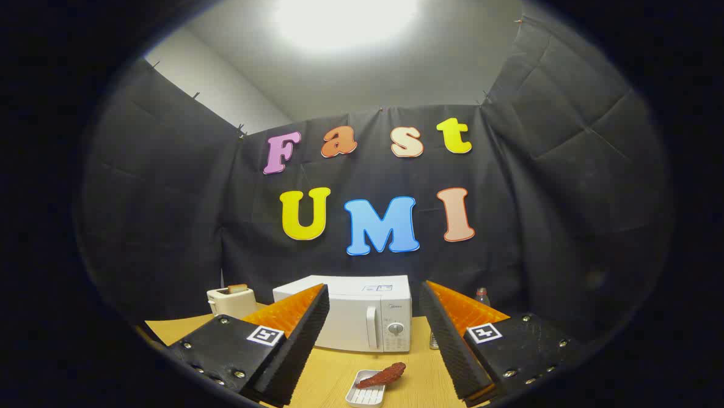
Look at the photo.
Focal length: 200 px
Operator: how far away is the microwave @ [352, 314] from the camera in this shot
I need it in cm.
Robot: Approx. 43.2 centimetres.
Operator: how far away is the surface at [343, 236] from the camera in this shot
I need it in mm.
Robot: Approx. 951 millimetres.
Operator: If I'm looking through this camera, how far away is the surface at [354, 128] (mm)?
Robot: Approx. 1163 millimetres.
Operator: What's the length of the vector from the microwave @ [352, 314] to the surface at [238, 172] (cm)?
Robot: Approx. 127.3 centimetres.
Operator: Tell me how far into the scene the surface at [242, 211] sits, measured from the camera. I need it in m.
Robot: Approx. 1.094 metres.
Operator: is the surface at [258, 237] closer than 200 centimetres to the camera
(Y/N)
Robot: Y.
